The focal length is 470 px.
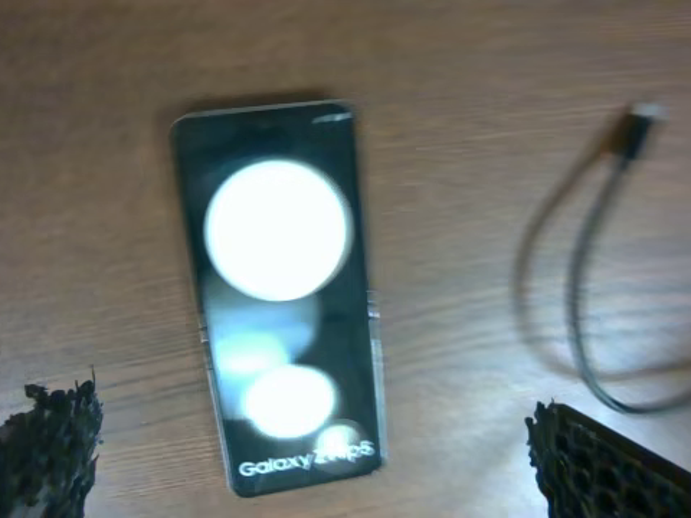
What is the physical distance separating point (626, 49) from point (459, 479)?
0.207 metres

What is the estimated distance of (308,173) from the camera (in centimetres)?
18.1

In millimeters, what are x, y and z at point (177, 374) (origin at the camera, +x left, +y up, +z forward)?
(71, -49, 194)

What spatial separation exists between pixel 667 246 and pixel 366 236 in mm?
143

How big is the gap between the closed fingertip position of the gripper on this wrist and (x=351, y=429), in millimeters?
120

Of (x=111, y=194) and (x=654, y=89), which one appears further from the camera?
(x=654, y=89)

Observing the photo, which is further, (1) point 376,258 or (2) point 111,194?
(1) point 376,258

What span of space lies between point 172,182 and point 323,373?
0.328 feet

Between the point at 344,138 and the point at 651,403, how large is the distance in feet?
0.664

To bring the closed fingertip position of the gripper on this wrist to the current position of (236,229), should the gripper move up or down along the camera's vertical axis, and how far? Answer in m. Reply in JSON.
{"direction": "up", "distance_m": 0.045}

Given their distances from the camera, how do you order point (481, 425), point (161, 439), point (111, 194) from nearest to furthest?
point (111, 194) < point (161, 439) < point (481, 425)

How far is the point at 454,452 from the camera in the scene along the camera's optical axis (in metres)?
0.225

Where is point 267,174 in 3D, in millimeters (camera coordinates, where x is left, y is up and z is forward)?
(30, 32, 178)

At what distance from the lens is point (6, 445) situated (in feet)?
0.219

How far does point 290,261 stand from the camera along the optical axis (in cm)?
18.7

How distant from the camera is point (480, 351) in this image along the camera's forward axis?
21.6cm

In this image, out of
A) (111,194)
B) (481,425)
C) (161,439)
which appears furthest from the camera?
(481,425)

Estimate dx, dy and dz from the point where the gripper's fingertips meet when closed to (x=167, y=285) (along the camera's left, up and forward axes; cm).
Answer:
(6.7, 2.3, 9.1)

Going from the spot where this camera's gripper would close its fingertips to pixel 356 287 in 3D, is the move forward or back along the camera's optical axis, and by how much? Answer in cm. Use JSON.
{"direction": "forward", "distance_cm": 10.0}

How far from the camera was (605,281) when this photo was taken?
220mm

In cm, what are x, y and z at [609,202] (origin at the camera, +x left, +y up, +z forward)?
(-11.8, 2.5, 21.3)

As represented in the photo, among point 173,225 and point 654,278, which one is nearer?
point 173,225

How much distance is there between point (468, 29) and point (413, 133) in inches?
1.79

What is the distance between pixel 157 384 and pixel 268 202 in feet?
0.299

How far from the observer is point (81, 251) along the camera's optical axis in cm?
17.8

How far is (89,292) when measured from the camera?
0.181 meters

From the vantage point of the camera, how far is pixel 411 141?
0.629 ft
